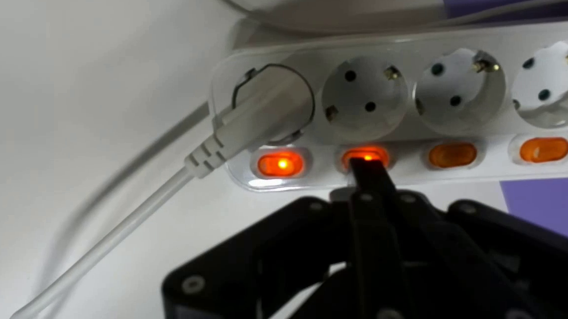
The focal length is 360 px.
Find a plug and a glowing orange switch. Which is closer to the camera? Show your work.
Plug: pixel (267, 108), depth ~ 15.5 cm
Glowing orange switch: pixel (366, 150), depth ~ 17.8 cm
Compare the depths: 15.5 < 17.8
Closer: plug
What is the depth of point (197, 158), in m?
0.159
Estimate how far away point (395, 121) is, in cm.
17.3
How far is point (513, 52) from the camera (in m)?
0.156
